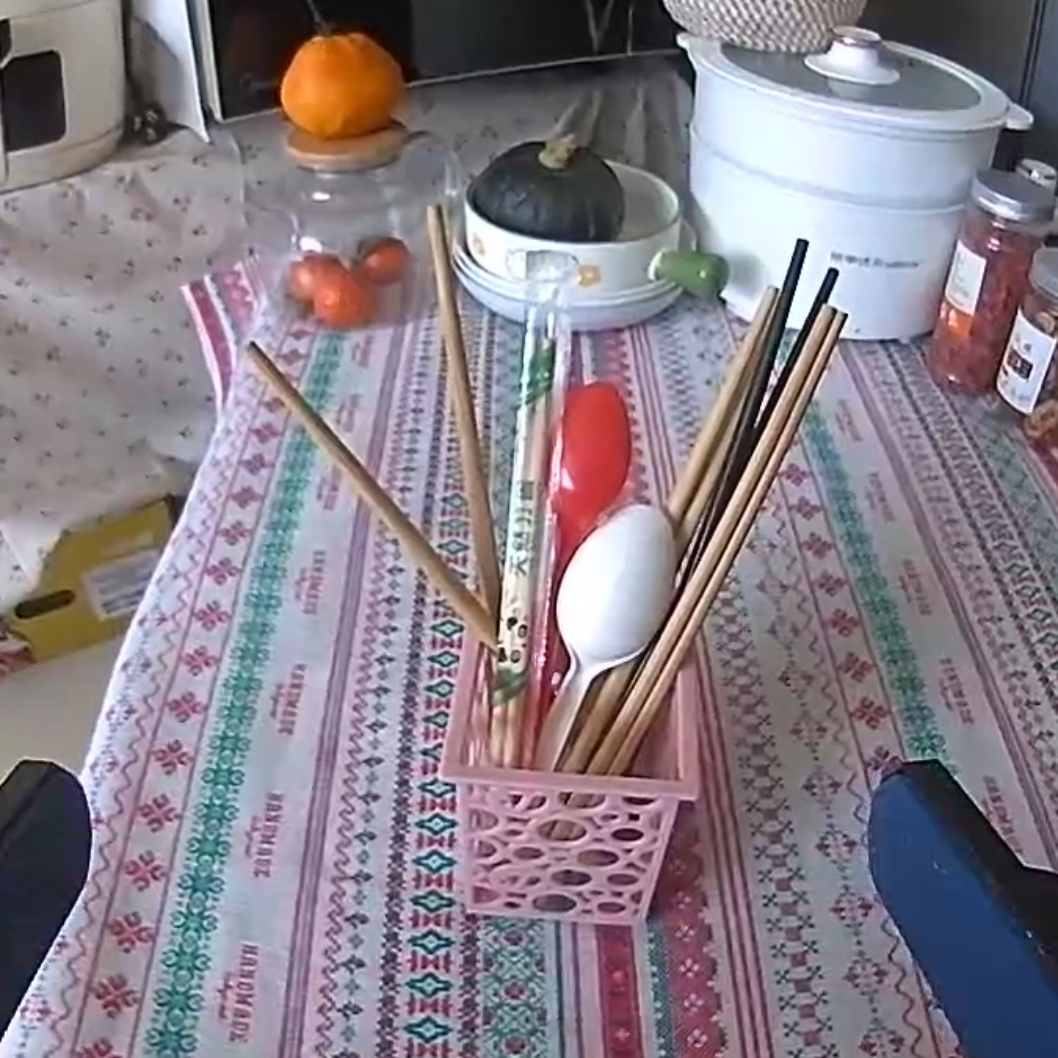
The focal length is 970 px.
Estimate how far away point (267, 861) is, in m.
0.362
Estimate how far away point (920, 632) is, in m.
0.450
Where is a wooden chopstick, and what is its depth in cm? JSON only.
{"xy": [397, 524], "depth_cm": 29.4}
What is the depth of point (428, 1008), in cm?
31.3
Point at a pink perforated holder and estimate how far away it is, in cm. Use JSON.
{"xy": [544, 844], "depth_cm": 30.7}
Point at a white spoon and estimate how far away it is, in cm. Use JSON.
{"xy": [613, 596], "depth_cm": 30.4}
